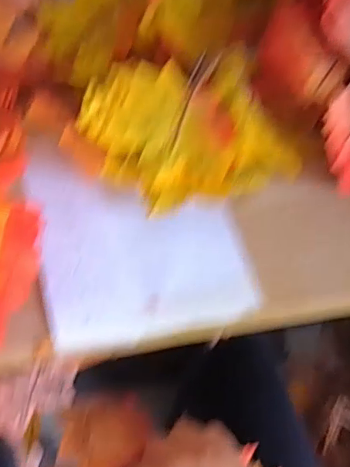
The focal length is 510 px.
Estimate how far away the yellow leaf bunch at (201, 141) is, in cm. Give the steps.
Opposite edges: (76, 131), (284, 131)
Real span ≈ 15.4 cm
Span in pixels = 284 − 76 = 208 px
Distance = focal length × real span / span in pixels = 510 × 15.4 / 208 = 37.8 cm
